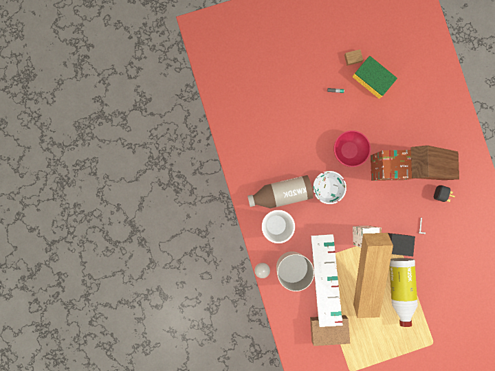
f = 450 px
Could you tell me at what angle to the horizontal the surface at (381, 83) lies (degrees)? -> 0
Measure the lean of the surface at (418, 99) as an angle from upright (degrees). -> 90
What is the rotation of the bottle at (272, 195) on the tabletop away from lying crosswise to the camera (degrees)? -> 13
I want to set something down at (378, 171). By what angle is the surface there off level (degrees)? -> 90
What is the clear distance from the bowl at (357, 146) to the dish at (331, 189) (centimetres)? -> 2.6
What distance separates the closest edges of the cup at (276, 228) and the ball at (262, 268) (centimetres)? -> 7.1
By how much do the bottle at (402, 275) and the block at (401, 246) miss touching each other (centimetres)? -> 0.7
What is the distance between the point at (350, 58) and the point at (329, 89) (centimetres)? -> 9.9
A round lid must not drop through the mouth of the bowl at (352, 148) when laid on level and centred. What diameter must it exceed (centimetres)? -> 8.9
